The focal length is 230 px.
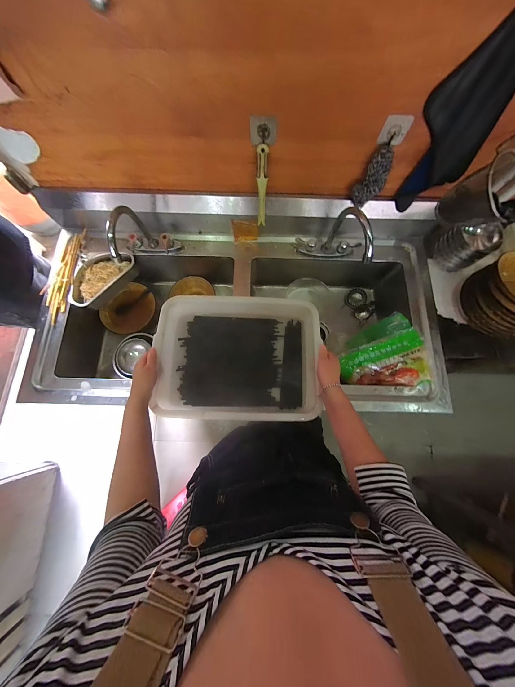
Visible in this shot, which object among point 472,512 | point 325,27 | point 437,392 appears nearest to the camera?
point 325,27

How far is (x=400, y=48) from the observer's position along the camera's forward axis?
0.392 meters

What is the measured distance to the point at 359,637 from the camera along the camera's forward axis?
15.6cm

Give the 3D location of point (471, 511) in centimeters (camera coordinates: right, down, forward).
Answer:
(94.7, 74.5, 104.0)

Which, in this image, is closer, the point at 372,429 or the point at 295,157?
the point at 295,157

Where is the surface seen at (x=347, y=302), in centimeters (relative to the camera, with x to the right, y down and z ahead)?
(34.9, -16.0, 90.7)

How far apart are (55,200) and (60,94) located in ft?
1.052

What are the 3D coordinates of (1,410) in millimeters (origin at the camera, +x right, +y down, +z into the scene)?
(-1379, 362, 1266)

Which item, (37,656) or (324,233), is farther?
(324,233)

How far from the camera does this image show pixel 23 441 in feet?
4.407

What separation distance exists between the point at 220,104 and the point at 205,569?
71.9cm

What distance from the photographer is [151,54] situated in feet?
1.292

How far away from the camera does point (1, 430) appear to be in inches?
49.94

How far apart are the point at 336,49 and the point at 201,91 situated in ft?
0.807

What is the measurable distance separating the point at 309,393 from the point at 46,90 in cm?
82.7

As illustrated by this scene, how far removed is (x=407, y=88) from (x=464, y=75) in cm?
8.9

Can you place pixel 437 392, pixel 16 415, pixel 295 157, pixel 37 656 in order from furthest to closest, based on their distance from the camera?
pixel 16 415, pixel 437 392, pixel 295 157, pixel 37 656

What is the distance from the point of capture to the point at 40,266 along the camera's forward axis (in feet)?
3.137

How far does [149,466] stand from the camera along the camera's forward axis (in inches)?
16.97

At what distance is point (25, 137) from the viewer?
0.533 m

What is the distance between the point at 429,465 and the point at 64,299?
1.779 metres

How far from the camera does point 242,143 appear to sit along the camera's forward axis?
53.2 centimetres
